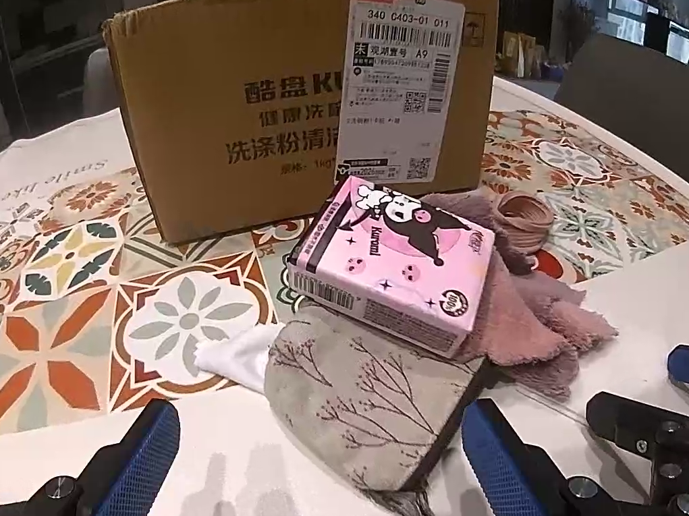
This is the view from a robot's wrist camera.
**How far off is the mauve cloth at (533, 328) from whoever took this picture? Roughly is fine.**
Roughly 15 cm

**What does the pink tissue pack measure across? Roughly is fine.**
Roughly 7 cm

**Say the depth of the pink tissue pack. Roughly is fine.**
Roughly 15 cm

